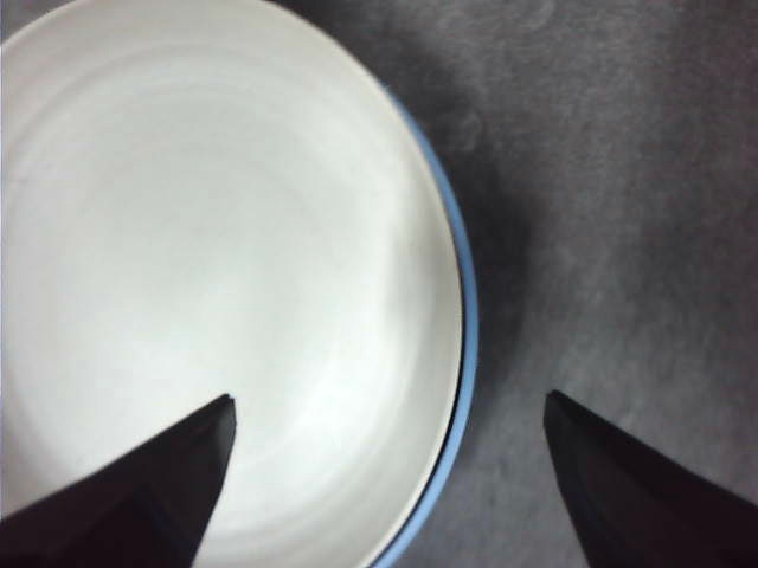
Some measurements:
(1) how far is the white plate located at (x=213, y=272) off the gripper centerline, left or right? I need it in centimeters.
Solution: Close to 6.7 cm left.
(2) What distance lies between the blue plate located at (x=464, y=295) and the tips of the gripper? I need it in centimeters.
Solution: Close to 4.1 cm.
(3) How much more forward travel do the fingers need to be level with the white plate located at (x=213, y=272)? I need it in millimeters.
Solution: 85 mm in the pointing direction.
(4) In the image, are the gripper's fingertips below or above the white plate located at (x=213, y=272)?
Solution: The gripper's fingertips appear below the white plate located at (x=213, y=272) in the image.
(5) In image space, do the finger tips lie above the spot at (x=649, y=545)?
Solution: Yes.
